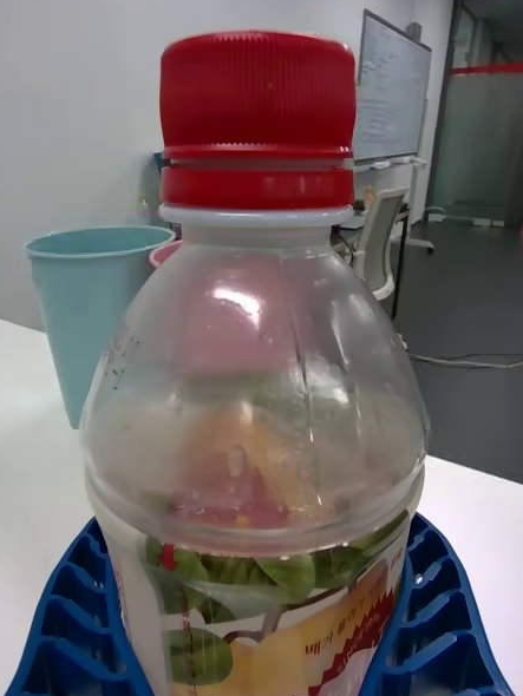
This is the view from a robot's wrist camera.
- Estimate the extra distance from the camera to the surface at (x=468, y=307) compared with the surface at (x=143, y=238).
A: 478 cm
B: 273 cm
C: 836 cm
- B: 273 cm
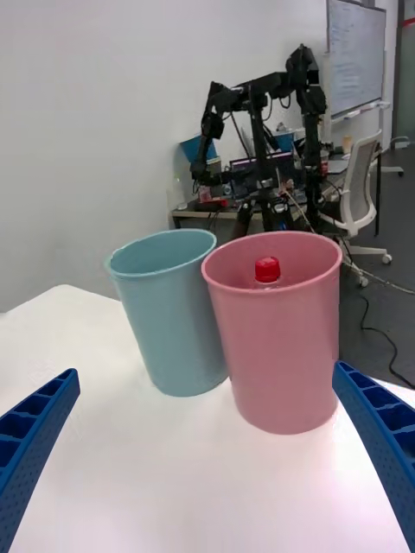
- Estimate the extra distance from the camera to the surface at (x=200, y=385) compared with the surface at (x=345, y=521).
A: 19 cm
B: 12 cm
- A: 19 cm
